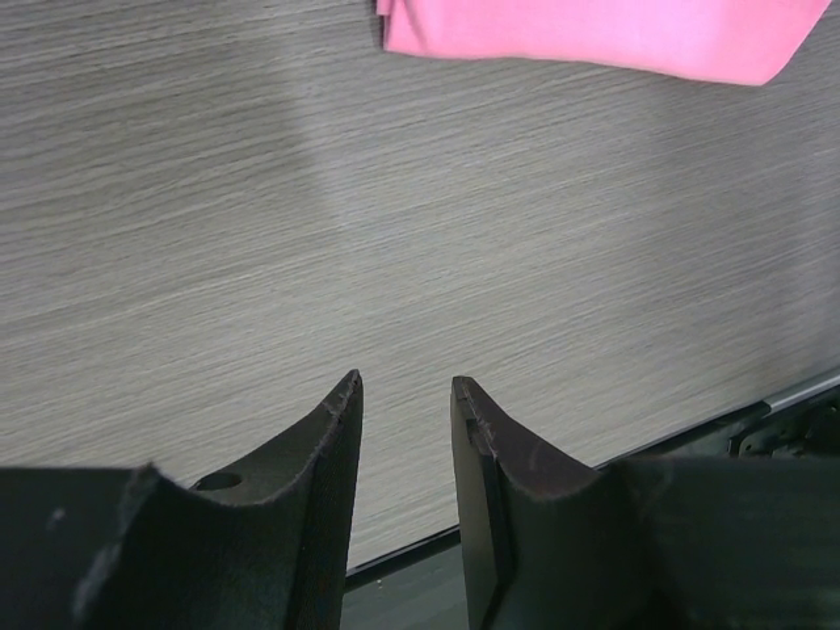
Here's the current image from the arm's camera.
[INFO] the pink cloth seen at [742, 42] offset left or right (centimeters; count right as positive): 17.7
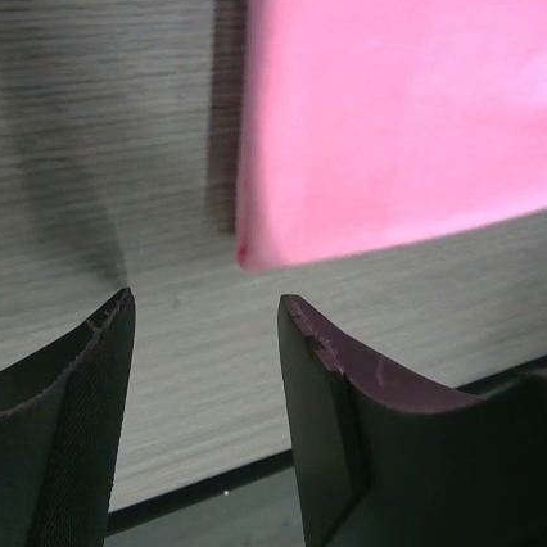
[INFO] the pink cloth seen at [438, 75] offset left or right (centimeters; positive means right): 6.4
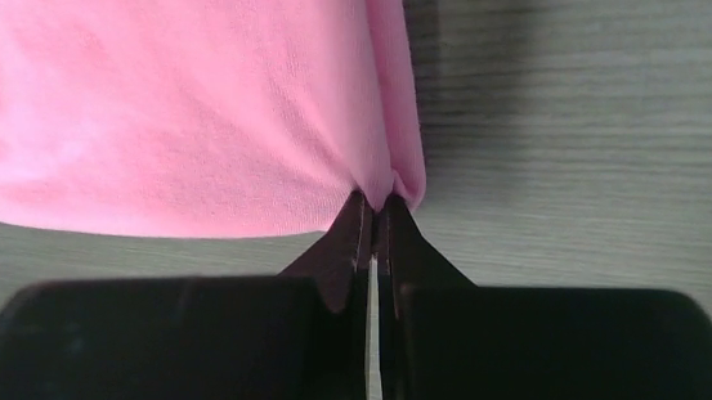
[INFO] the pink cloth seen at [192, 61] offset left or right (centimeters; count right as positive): -4.8
